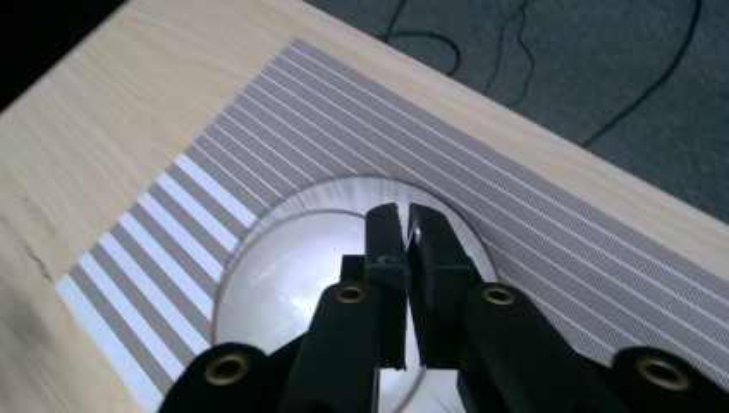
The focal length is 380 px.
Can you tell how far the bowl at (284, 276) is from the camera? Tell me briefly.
I'd estimate 225 mm.
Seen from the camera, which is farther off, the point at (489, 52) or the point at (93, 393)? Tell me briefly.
The point at (489, 52), it's more distant.
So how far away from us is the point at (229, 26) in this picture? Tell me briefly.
I'd estimate 376 mm.
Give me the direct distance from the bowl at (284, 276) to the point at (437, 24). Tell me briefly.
1190 mm or so.
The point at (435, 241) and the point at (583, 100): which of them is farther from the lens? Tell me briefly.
I'd go with the point at (583, 100).
